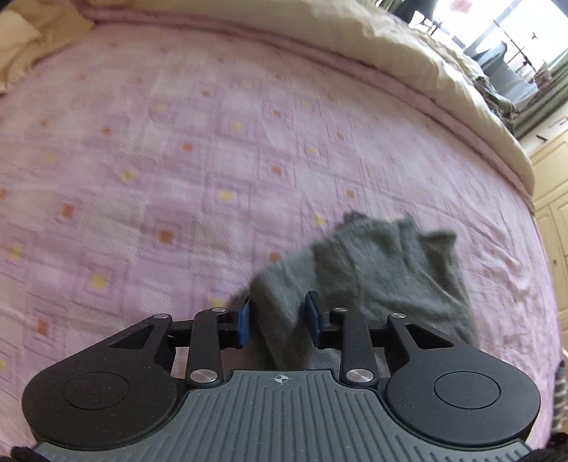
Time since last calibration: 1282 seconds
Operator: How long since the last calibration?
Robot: 1282 seconds
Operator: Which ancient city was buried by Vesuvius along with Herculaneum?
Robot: Pompeii
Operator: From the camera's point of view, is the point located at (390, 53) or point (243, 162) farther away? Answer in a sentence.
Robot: Of point (243, 162) and the point located at (390, 53), the more remote from the camera is the point located at (390, 53).
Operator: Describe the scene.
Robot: A black two-fingered gripper is reaching toward a crumpled grey cloth on a pale pink, patterned cover. Cream fabric runs along the far edge. Pale drawer-like fronts and a bright, cluttered area are visible at the right.
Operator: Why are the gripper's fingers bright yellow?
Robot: They aren't; they're black.
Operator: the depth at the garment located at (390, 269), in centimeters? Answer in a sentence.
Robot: The garment located at (390, 269) appears at a camera distance of 17.8cm.
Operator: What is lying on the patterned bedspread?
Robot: Cloth
